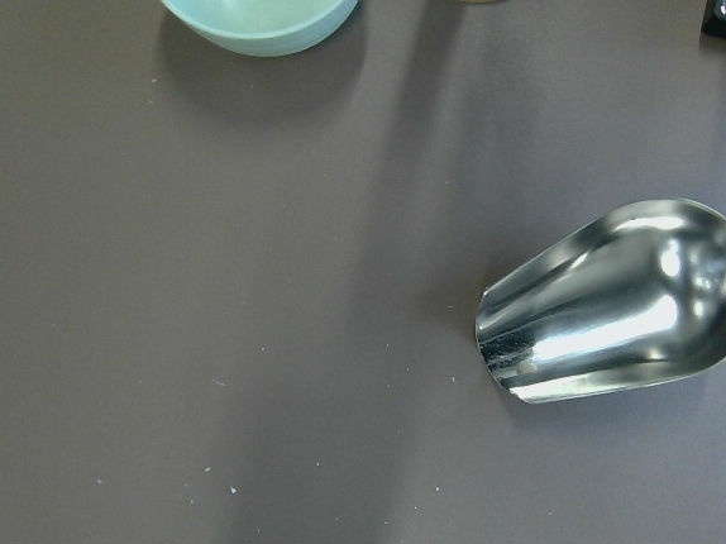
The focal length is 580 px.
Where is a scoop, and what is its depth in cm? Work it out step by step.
Position in the image: (620, 302)
Edge pixels: (630, 204), (660, 383)
Size in the image = √((660 − 630)² + (383 − 204)²) = 181 px
True size ≈ 10.0 cm
Distance = focal length × true size / size in the image = 580 × 10.0 / 181 = 32.0 cm
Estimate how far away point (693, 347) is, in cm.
31.9
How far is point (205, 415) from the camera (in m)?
0.35
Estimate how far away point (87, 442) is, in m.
0.35
